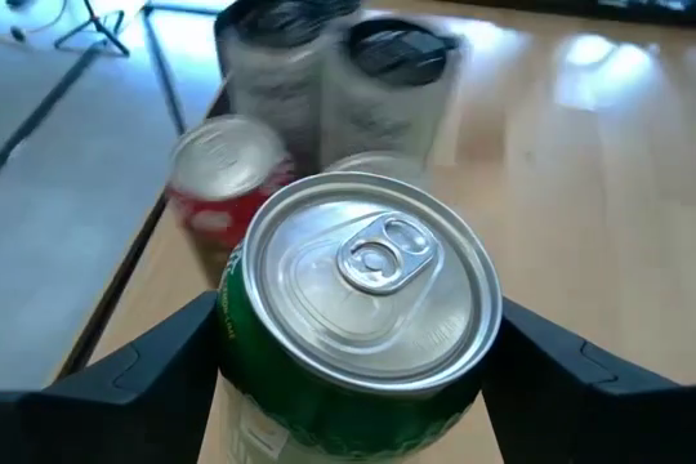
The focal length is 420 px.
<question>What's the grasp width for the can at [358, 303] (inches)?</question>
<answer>2.2 in</answer>
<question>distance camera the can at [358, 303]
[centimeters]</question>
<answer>8.0 cm</answer>
